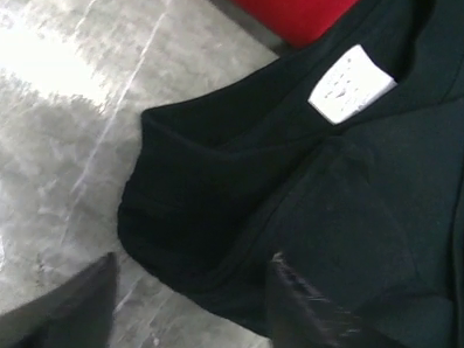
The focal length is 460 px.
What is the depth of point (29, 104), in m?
0.153
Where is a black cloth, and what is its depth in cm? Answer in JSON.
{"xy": [437, 199], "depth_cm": 20.3}
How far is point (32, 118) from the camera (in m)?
0.154
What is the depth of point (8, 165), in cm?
15.4
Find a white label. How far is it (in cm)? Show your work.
Position in the image: (354, 82)
Edge pixels: (323, 115), (375, 64)
Apparent size = √((375 − 323)² + (115 − 64)²) = 73 px
True size ≈ 3.0 cm
Distance = focal length × true size ÷ apparent size = 460 × 3.0 ÷ 73 = 18.9 cm
